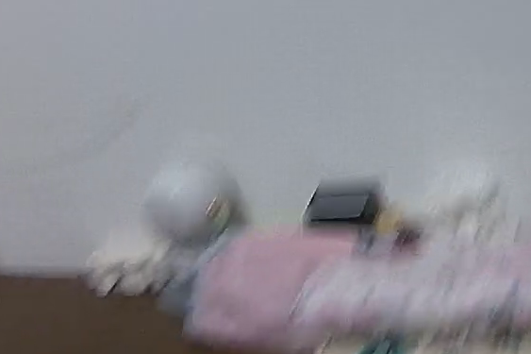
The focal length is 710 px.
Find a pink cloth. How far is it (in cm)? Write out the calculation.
Pixel: (246, 292)
Edges: (254, 351), (283, 231)
Size in pixels = sqrt((283 - 254)**2 + (351 - 231)**2) = 123 px
True size ~ 10.0 cm
Depth = focal length * true size / size in pixels = 710 * 10.0 / 123 = 57.7 cm
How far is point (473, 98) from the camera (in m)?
0.582
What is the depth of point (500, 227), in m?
0.565
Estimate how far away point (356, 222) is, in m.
0.577
